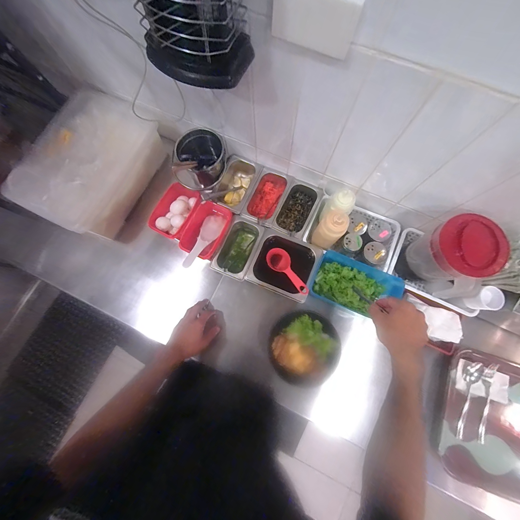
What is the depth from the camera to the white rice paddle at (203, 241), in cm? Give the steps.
Edges: (215, 214), (187, 268)
Physical size across the line of sight ≈ 17.5 cm
Size in pixels = √((215 − 187)² + (268 − 214)²) = 61 px
Focal length ≈ 240 px
Depth = focal length × physical size / size in pixels = 240 × 17.5 / 61 = 68.9 cm
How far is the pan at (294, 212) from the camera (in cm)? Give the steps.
Edges: (310, 184), (285, 233)
Physical size across the line of sight ≈ 16.5 cm
Size in pixels = √((310 − 285)² + (233 − 184)²) = 55 px
Depth = focal length × physical size / size in pixels = 240 × 16.5 / 55 = 72.0 cm
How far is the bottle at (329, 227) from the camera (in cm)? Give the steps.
Edges: (341, 212), (321, 248)
Physical size across the line of sight ≈ 11.0 cm
Size in pixels = √((341 − 321)² + (248 − 212)²) = 41 px
Depth = focal length × physical size / size in pixels = 240 × 11.0 / 41 = 64.4 cm
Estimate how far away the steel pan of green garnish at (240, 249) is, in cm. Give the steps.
Edges: (248, 221), (225, 275)
Physical size across the line of sight ≈ 17.3 cm
Size in pixels = √((248 − 225)² + (275 − 221)²) = 59 px
Depth = focal length × physical size / size in pixels = 240 × 17.3 / 59 = 70.4 cm
